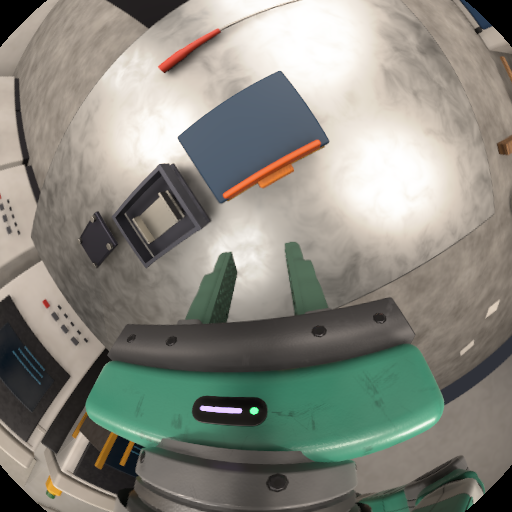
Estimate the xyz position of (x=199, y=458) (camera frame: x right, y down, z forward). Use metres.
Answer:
(-0.011, 0.040, 0.024)

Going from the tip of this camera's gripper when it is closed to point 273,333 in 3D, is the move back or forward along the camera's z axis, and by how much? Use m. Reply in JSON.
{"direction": "back", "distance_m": 0.094}

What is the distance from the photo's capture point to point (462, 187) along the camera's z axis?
0.239 metres

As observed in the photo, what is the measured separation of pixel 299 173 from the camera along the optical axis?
0.298 m

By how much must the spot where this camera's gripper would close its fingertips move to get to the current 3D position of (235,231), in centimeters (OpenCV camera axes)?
(-4.0, -4.6, 20.3)

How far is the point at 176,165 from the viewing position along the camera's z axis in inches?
12.44

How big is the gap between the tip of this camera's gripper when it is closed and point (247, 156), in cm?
15.0

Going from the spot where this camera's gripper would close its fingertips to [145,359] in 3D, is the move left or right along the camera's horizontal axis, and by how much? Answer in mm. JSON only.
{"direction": "left", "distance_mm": 41}

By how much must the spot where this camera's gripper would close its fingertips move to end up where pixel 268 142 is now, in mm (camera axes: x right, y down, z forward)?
(12, -143, 67)

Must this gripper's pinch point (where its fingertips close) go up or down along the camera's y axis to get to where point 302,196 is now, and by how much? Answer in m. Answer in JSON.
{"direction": "up", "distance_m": 0.100}

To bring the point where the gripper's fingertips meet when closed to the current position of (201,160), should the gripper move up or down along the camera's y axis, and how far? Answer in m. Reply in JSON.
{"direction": "up", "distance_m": 0.130}

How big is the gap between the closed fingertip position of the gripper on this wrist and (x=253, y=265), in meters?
0.228

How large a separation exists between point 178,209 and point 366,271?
37.7 centimetres

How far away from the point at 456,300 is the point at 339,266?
208.3cm

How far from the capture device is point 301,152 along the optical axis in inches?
8.19

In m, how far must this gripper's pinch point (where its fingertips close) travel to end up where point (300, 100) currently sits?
0.204

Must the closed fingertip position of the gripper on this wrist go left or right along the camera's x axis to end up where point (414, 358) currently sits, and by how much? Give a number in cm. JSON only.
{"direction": "right", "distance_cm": 3.9}

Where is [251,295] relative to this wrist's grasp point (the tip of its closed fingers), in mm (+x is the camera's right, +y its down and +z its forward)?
(-13, 81, 258)

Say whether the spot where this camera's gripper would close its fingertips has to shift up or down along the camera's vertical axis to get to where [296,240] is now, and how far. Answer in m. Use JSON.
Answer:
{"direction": "up", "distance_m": 0.029}

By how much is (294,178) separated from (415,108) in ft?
0.930
